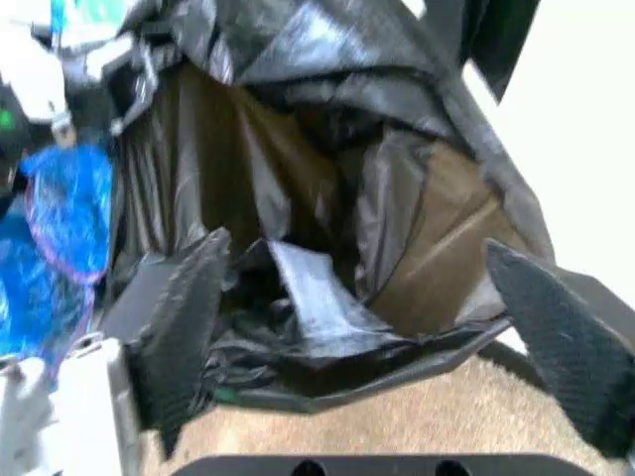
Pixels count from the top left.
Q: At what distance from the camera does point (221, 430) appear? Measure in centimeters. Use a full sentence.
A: The range from the camera to point (221, 430) is 55.7 cm.
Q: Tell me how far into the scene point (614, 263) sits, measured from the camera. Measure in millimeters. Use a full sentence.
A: Relative to the camera, point (614, 263) sits at a depth of 407 mm.
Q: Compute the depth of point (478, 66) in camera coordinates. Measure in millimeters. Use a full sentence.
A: From the viewpoint of this photo, point (478, 66) is 363 mm away.
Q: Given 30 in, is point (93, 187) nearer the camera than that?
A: Yes.
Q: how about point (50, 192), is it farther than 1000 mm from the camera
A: No.
